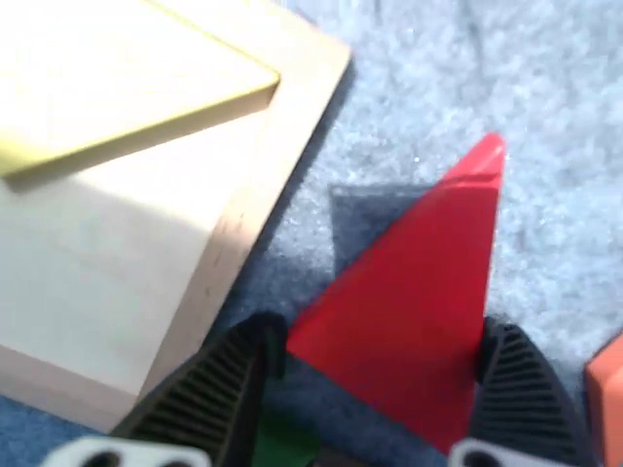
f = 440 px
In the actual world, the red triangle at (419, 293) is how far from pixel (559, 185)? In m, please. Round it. 0.04 m
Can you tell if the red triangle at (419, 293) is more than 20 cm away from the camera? no
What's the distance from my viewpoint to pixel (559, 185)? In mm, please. 98 mm
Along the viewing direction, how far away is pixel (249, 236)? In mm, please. 96 mm
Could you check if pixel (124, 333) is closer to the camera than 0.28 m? yes
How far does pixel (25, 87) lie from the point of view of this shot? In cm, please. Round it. 9 cm
